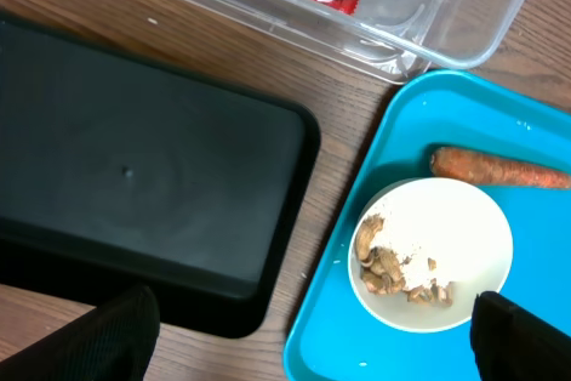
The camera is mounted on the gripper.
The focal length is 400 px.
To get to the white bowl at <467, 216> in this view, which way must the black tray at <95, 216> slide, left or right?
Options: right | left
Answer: right
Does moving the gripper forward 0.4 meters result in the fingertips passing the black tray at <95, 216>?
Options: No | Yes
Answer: Yes
